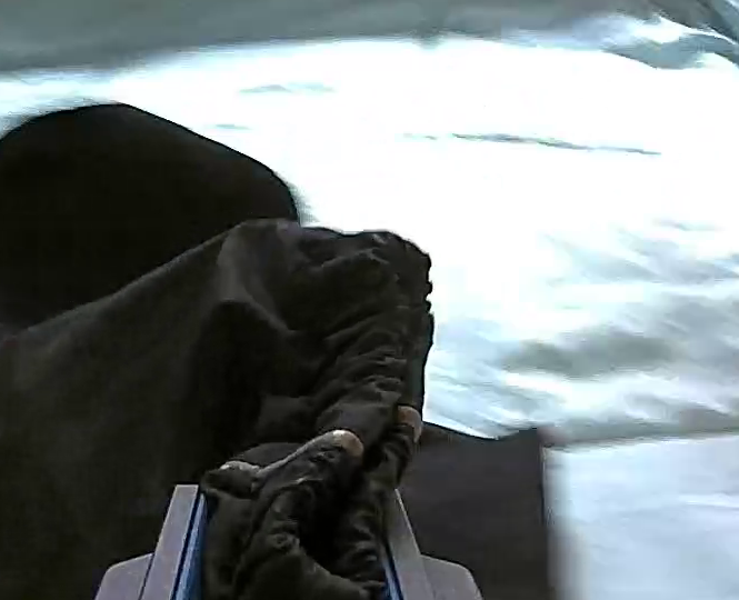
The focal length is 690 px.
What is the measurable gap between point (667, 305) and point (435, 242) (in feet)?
0.565

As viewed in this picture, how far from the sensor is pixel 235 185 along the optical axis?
1.317 feet

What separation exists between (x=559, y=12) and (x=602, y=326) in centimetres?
51.4

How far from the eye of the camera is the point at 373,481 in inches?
4.20

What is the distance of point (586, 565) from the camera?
0.311 meters

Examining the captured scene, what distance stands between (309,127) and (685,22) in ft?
1.788

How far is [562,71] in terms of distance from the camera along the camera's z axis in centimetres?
69.4

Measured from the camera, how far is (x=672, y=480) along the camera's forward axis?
347mm

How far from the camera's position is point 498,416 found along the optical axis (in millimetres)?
380

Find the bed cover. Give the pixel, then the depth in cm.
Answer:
(676, 212), 52.9 cm

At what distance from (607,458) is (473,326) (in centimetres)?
12.0

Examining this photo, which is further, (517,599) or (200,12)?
(200,12)

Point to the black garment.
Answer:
[22, 435]

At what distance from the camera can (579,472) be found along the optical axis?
0.354 meters

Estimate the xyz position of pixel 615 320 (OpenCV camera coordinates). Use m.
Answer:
(0.164, 0.012, 0.436)

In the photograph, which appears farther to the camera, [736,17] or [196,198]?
[736,17]

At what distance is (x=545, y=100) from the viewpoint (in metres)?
0.649

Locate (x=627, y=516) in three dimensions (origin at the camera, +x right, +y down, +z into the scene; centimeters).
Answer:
(13.8, 11.1, 33.1)

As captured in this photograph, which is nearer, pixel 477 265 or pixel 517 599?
pixel 517 599
